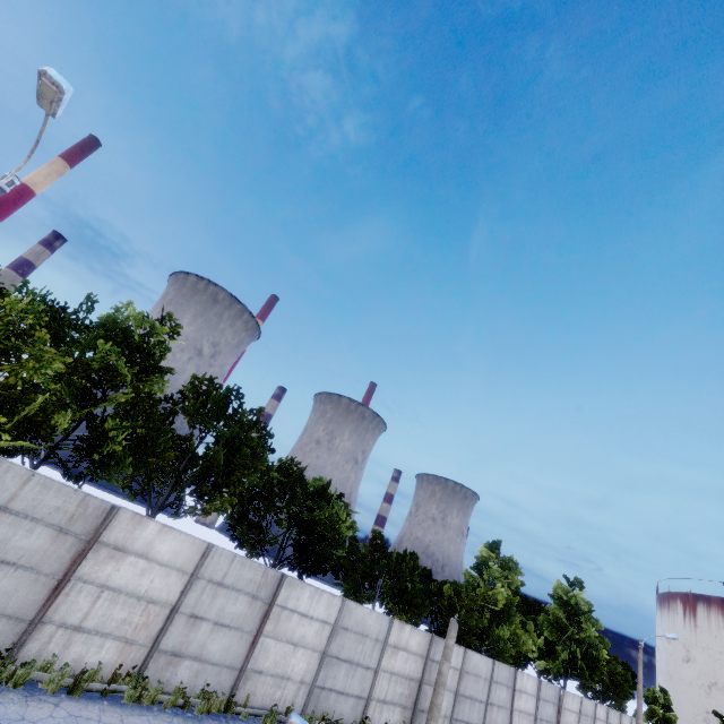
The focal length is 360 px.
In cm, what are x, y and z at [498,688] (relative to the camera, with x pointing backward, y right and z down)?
(-1973, 743, 1779)

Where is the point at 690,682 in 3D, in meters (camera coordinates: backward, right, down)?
(-78.50, 71.26, 69.55)

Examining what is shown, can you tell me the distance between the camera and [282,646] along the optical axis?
1236 centimetres

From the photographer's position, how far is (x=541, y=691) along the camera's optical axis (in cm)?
2216

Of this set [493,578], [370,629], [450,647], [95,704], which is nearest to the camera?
[95,704]

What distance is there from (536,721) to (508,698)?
11.6 ft

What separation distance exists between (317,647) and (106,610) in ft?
24.1

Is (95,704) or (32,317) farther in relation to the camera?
(32,317)

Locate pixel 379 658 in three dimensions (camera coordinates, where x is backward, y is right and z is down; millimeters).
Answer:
(-14859, 720, 12189)

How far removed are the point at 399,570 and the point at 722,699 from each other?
102720mm

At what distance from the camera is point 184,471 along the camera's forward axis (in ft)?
58.5

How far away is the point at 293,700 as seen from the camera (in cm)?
1237

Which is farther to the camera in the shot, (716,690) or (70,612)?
(716,690)

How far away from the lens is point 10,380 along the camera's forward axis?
447 inches

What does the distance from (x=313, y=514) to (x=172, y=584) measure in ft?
26.1

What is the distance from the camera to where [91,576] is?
30.9 ft

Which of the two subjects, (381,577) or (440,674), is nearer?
(440,674)

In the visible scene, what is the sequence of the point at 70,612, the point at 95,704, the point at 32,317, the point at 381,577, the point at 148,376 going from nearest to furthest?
the point at 95,704
the point at 70,612
the point at 32,317
the point at 148,376
the point at 381,577

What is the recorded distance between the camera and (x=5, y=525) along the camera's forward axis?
8484mm

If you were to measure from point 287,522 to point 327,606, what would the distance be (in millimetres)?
7078

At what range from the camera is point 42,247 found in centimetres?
7475

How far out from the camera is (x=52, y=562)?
8.93 m

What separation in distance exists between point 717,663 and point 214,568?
382 ft
